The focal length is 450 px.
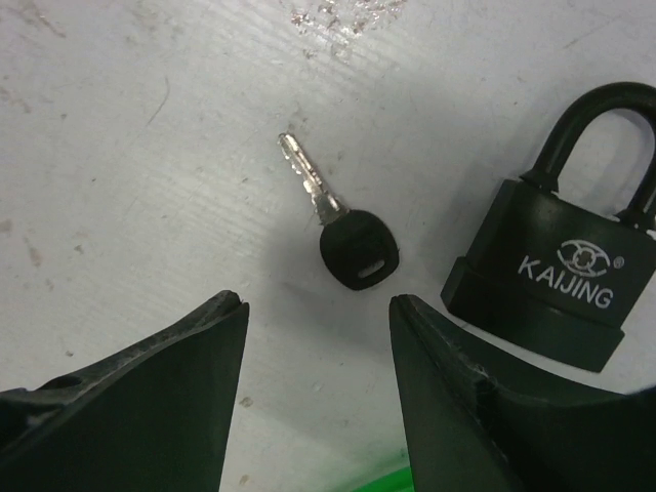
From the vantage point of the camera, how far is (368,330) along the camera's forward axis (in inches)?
6.99

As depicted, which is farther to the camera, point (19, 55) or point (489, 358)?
point (19, 55)

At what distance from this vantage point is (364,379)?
0.605 ft

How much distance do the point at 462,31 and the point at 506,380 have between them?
116 mm

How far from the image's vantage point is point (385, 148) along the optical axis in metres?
0.156

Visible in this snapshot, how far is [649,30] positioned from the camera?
139 millimetres

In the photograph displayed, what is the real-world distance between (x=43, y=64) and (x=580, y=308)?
202 mm

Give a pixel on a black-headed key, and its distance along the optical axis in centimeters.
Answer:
[357, 251], 16.2 centimeters

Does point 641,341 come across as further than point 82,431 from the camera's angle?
Yes

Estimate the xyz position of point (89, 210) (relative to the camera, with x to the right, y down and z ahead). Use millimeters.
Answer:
(-93, -14, 173)

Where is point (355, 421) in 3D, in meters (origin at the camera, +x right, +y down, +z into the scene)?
(0.012, 0.075, 0.191)

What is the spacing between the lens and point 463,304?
14.7cm

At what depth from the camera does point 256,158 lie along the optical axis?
0.161 meters

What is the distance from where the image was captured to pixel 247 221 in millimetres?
169

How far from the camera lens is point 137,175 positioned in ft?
0.548

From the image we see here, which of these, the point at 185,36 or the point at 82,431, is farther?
the point at 185,36

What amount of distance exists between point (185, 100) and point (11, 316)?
12.4cm

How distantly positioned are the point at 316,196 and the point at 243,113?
0.039 meters

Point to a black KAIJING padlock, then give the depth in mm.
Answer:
[554,278], 138 mm
